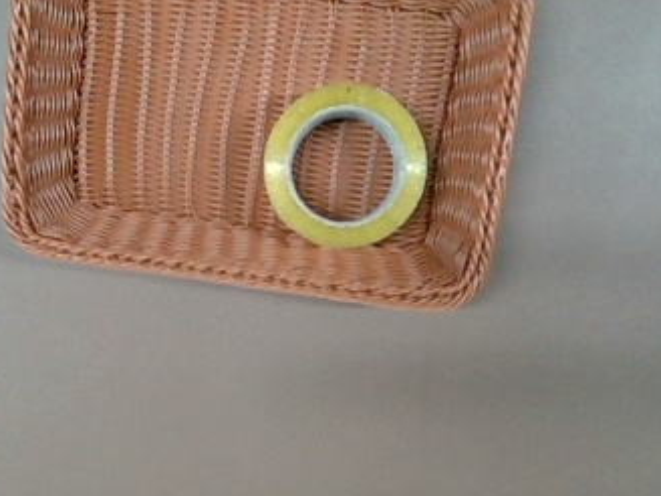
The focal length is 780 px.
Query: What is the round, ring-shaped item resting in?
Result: It is resting in a woven basket.
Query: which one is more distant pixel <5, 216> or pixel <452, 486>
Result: pixel <452, 486>
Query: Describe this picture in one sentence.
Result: A roll of yellowish tape lies in a brown woven basket on a plain grey surface.
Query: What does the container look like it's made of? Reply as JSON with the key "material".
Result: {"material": "woven wicker or wicker-like strands"}
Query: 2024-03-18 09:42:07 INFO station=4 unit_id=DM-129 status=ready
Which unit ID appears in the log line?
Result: The unit ID in the log line is DM-129.
